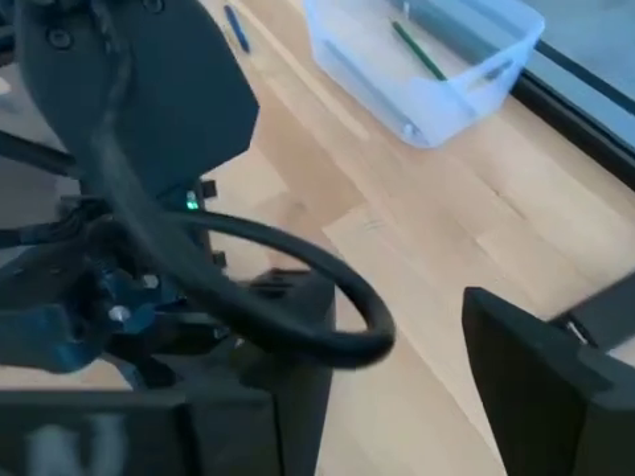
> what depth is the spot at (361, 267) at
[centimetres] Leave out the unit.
32.2
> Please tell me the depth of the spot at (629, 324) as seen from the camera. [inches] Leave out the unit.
9.7
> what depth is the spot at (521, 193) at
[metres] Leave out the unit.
0.346
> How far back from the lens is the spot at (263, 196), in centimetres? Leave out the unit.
36.2
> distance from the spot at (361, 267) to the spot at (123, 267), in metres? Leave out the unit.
0.186
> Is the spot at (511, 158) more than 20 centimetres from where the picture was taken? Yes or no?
Yes.
